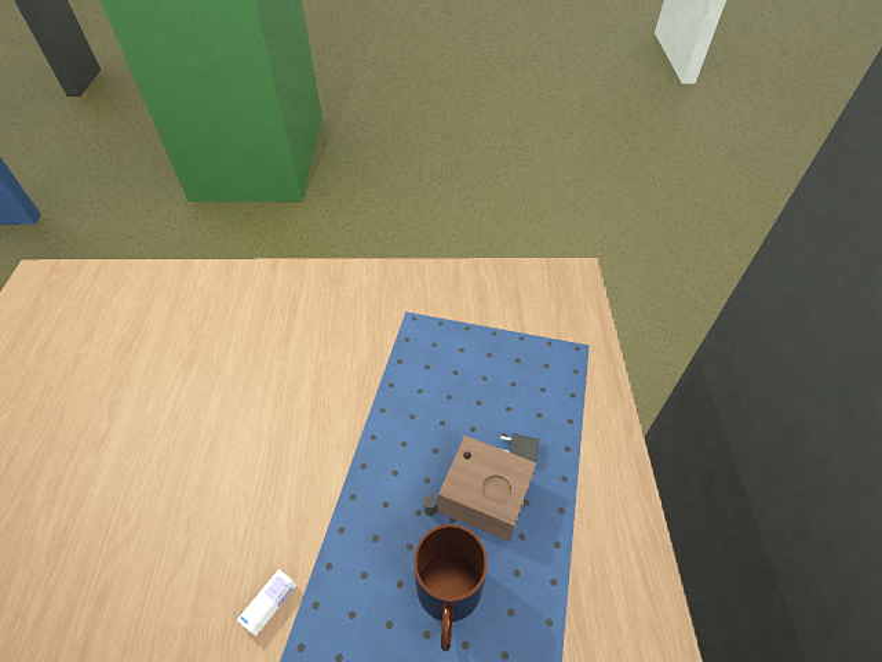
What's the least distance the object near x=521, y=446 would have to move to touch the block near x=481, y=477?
approx. 1.4 cm
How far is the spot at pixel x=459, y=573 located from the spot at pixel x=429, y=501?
approx. 8.8 cm
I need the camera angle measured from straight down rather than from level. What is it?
approx. 38 degrees
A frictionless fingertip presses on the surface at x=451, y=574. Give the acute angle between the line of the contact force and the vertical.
approx. 0 degrees
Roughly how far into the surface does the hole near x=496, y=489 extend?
approx. 0.5 cm
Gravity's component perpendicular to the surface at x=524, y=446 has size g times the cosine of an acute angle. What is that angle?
approx. 0 degrees
